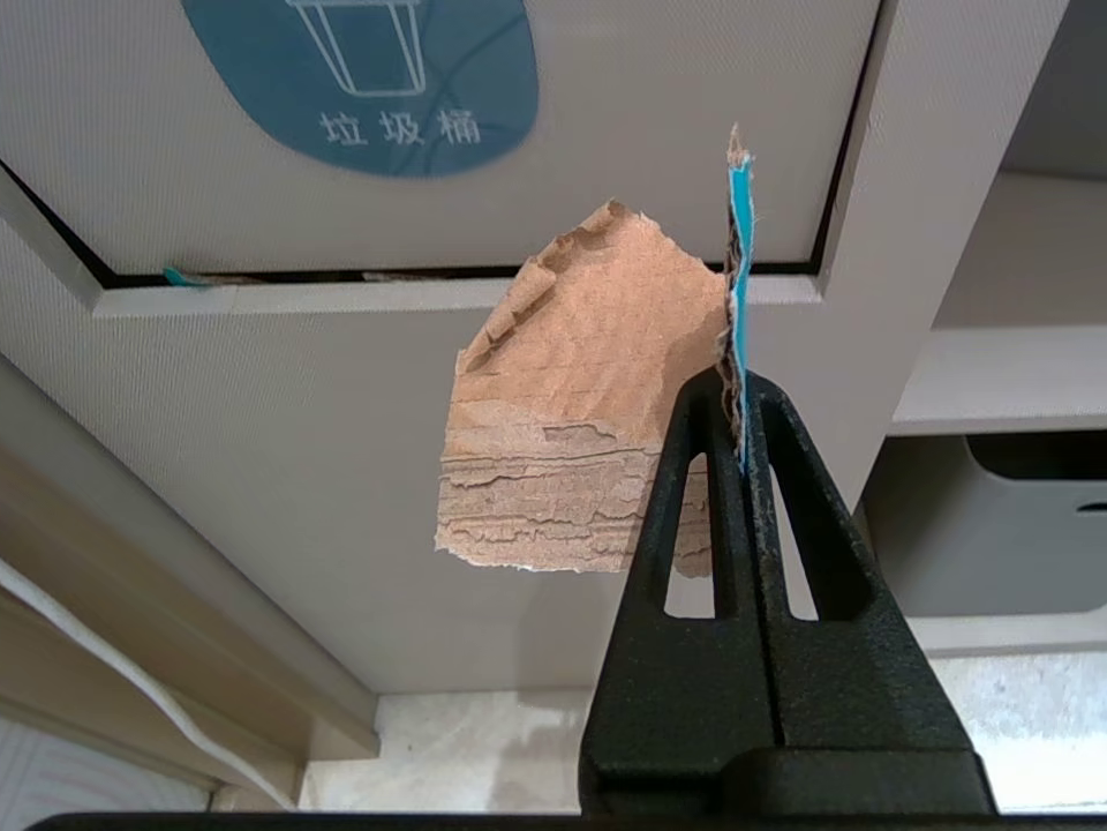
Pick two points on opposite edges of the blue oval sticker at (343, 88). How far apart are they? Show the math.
Physical size ≈ 9.8 cm
Edges: (228, 88), (537, 88)
Apparent size = 537 - 228 = 309 px
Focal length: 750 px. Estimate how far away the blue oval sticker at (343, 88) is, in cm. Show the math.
Distance from the camera = focal length * physical size / apparent size = 750 * 9.8 / 309 = 23.8 cm
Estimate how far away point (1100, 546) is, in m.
0.630
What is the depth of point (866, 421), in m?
0.403
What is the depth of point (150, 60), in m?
0.227
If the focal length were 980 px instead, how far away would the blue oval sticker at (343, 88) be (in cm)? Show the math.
Distance from the camera = focal length * physical size / apparent size = 980 * 9.8 / 309 = 31.1 cm
